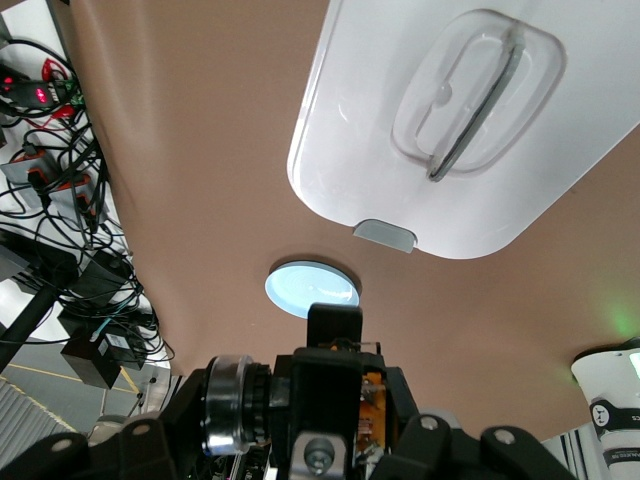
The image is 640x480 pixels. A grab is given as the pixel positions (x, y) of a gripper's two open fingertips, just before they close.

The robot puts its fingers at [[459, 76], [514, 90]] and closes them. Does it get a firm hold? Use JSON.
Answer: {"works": true}

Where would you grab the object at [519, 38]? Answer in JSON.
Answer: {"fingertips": [[447, 102], [487, 122]]}

